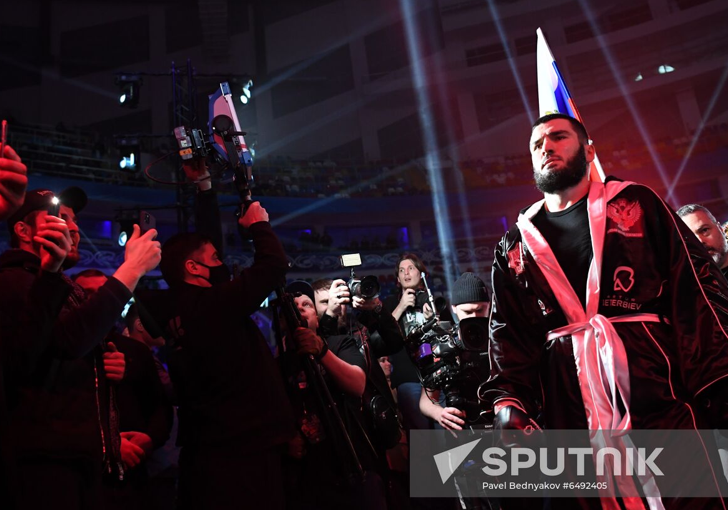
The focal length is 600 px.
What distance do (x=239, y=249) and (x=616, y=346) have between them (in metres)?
18.5

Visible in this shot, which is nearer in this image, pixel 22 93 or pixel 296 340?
pixel 296 340

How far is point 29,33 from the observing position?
67.2ft

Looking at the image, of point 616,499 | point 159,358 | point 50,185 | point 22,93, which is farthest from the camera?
point 22,93

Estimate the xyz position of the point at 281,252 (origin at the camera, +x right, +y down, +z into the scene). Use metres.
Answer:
(-0.35, -0.01, 2.57)

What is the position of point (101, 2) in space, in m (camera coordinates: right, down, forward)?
(-9.53, -9.18, 21.95)

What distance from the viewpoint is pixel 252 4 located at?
23.6 metres

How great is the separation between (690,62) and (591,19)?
4024 mm

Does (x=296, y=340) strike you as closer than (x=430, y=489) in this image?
Yes

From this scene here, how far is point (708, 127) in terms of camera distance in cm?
2024

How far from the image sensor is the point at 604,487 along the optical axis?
6.14ft

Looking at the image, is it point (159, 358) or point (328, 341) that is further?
point (159, 358)

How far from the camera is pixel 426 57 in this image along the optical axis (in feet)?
77.7

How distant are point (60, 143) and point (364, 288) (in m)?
17.5

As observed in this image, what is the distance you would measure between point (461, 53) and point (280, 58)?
7.20 m

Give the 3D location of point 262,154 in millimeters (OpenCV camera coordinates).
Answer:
(-3799, -3786, 22645)

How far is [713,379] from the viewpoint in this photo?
68.7 inches

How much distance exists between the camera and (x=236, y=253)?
763 inches

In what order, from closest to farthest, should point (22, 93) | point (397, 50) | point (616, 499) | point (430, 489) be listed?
point (616, 499)
point (430, 489)
point (22, 93)
point (397, 50)

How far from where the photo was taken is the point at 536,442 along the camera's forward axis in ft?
6.62

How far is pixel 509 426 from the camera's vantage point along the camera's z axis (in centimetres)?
200

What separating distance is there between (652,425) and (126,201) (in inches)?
707

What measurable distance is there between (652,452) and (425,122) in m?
22.8
